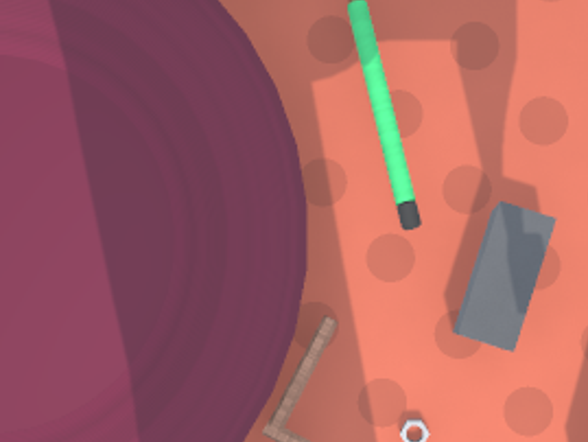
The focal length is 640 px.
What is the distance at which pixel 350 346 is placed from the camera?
0.241 meters

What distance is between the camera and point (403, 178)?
0.788ft

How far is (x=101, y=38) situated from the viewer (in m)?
0.265

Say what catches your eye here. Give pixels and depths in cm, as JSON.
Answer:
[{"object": "hex key", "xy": [296, 390], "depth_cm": 23.6}, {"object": "pen", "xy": [383, 108], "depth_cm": 24.5}, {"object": "block", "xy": [503, 276], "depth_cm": 21.6}]

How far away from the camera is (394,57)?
0.839 feet

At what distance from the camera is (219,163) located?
0.812 ft

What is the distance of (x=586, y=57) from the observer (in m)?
0.244

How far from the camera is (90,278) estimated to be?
0.842ft

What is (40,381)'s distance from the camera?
254 millimetres
